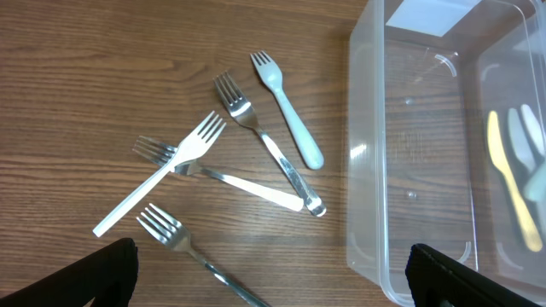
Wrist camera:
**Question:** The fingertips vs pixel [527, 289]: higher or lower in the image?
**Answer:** higher

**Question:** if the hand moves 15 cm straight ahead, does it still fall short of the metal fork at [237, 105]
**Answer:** yes

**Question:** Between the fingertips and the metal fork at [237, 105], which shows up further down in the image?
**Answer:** the fingertips

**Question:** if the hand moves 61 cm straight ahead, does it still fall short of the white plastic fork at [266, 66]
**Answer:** no

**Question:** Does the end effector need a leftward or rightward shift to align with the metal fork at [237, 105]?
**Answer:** left

